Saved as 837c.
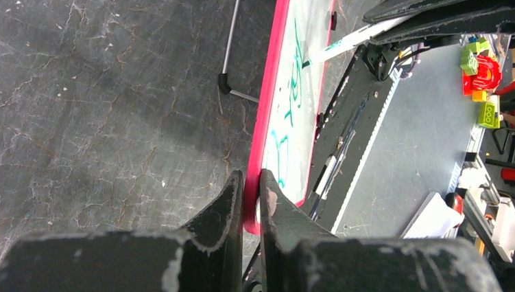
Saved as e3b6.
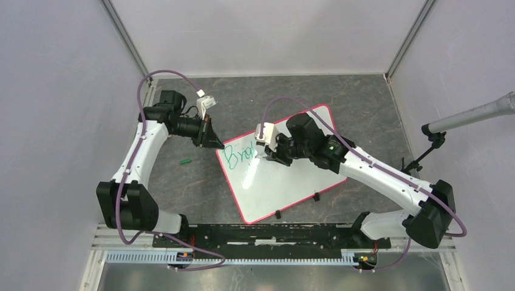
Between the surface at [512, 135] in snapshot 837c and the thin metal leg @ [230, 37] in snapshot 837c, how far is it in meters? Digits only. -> 4.559
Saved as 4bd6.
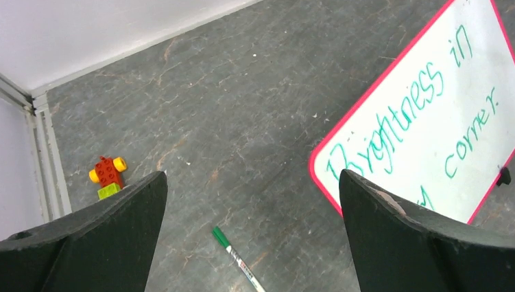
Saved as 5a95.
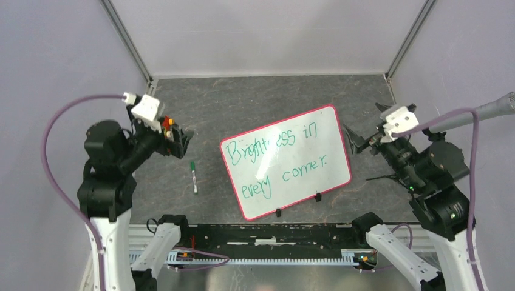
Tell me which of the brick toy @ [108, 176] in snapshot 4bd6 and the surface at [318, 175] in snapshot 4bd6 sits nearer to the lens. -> surface at [318, 175] in snapshot 4bd6
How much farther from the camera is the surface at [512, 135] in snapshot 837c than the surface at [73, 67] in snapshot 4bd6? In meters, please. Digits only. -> 2.960
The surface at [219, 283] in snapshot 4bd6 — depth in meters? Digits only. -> 0.484
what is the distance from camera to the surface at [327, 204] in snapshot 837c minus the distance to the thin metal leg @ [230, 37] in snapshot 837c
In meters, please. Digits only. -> 0.114
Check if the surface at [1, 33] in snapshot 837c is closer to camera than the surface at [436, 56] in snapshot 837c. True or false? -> True
